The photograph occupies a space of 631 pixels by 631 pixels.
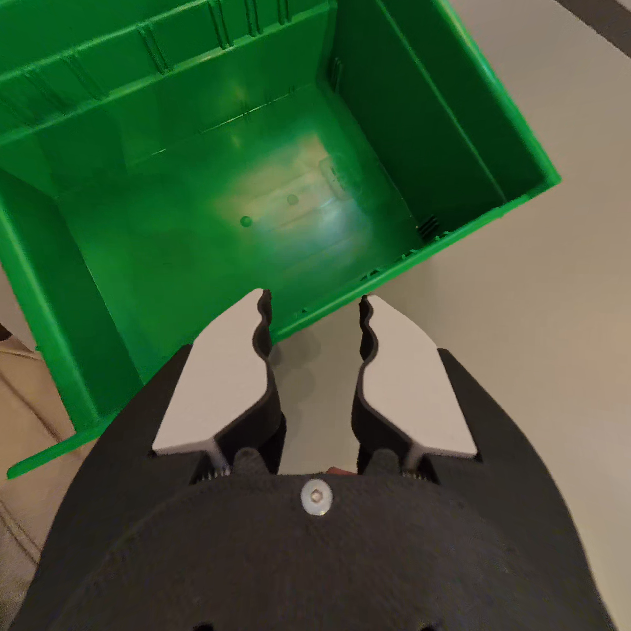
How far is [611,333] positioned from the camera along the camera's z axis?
0.753 feet

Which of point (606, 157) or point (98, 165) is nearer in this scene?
point (98, 165)

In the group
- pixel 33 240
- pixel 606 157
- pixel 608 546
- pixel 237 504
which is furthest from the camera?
pixel 606 157

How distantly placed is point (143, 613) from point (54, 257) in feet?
0.745

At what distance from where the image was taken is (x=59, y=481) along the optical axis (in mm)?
222

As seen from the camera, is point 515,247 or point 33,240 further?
point 515,247

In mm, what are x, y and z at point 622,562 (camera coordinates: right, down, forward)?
(239, 193, 206)

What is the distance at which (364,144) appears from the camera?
0.781ft

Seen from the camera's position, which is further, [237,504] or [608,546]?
[608,546]

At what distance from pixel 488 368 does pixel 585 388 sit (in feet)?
0.278

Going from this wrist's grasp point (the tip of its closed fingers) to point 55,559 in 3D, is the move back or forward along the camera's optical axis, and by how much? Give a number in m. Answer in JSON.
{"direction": "back", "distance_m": 0.099}

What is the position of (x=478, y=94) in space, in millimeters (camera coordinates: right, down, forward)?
(89, -121, 145)

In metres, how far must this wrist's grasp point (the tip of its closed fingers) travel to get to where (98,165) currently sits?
0.213

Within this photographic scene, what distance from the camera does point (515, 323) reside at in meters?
0.227

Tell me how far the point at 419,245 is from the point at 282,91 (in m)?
0.181

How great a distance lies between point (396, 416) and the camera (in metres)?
0.068

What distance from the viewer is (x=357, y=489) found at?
0.166 feet

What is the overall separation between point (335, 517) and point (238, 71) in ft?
0.902

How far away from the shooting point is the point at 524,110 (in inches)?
9.94

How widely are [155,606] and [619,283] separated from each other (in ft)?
1.182

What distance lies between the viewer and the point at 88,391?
0.503ft

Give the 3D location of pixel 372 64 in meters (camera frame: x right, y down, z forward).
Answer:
(0.042, -0.184, 0.194)

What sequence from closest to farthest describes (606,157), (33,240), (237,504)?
(237,504) < (33,240) < (606,157)

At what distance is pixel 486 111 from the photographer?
14.5 cm

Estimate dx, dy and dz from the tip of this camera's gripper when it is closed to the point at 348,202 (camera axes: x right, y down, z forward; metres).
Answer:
(0.028, -0.089, 0.088)

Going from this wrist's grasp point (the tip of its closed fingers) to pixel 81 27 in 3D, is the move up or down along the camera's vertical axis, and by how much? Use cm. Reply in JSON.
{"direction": "up", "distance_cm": 14.8}

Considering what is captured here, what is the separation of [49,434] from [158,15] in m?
0.315
